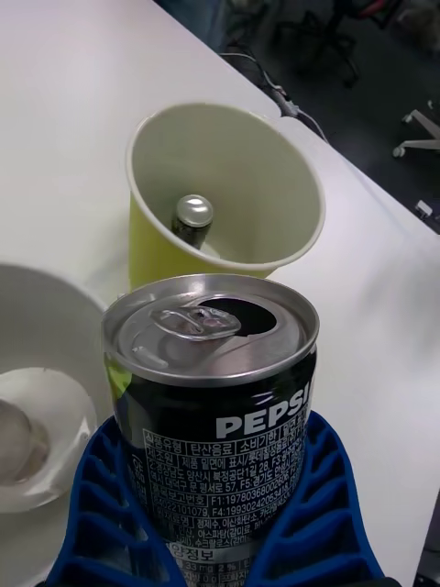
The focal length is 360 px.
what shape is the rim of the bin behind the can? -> round
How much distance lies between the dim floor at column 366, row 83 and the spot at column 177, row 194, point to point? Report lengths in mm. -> 2821 mm
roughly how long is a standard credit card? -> about 8.6 cm
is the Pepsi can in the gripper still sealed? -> No, its top has been opened.
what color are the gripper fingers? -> The gripper fingers are blue.
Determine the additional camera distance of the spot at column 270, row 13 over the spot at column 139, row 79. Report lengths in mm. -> 1939 mm
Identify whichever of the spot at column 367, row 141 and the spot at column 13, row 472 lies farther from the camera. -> the spot at column 367, row 141
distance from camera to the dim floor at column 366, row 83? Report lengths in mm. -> 2636 mm
